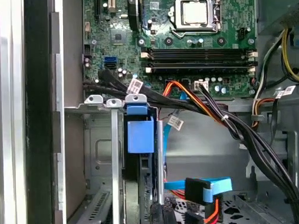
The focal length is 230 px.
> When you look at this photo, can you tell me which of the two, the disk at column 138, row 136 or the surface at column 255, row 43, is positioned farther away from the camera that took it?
It's the surface at column 255, row 43.
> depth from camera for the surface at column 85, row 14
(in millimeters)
The surface at column 85, row 14 sits about 333mm away.
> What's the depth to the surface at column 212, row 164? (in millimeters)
Depth: 347mm.
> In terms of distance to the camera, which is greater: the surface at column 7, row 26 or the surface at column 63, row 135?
That would be the surface at column 7, row 26.
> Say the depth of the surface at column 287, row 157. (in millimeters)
Maybe 332mm.
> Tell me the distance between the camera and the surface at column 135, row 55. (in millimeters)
Close to 332mm.
